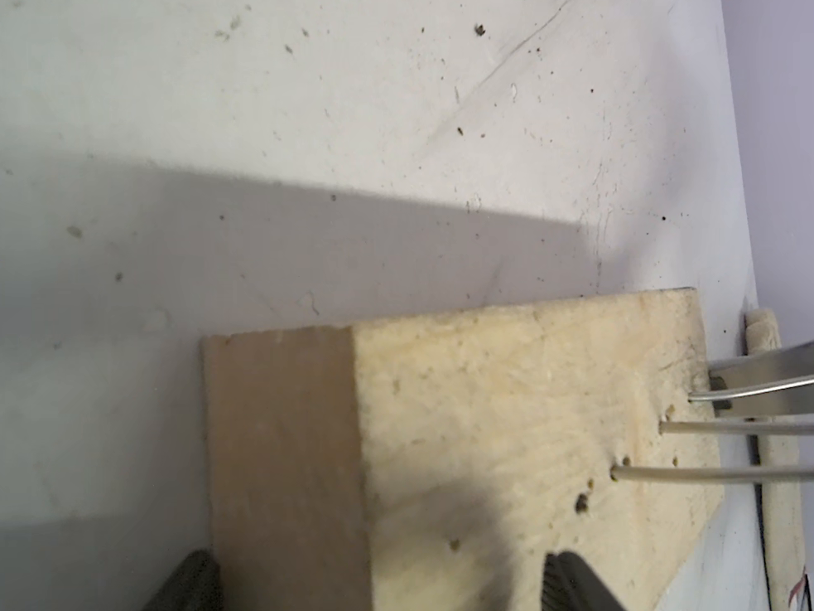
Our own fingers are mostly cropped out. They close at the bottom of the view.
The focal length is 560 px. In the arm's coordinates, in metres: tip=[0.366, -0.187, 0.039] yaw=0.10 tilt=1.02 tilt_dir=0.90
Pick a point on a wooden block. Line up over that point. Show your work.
Wooden block: pixel (416, 448)
Going straight down, the gripper lands at: (390, 584)
Error right in the image ≈ -0.009 m, after correcting for the viewing angle (in raw pixels, the point is right of the landing spot)
Error up in the image ≈ 0.022 m
Image right, in the arm's axes = (cos(yaw), sin(yaw)) = (cos(0.10), sin(0.10)) = (0.995, 0.100)
Image up, in the arm's axes = (-sin(yaw), cos(yaw)) = (-0.100, 0.995)
Move = error right * image right + error up * image up = -0.009 * (0.995, 0.100) + 0.022 * (-0.100, 0.995) = (-0.011, 0.021) m
Target = tip + move = (0.366, -0.187) + (-0.011, 0.021) = (0.355, -0.166) m
Distance to move = sqrt((-0.011)^2 + 0.021^2) = 0.024 m
Lined up to begin with (within 0.02 m)? 0.024 >= 0.02, so no
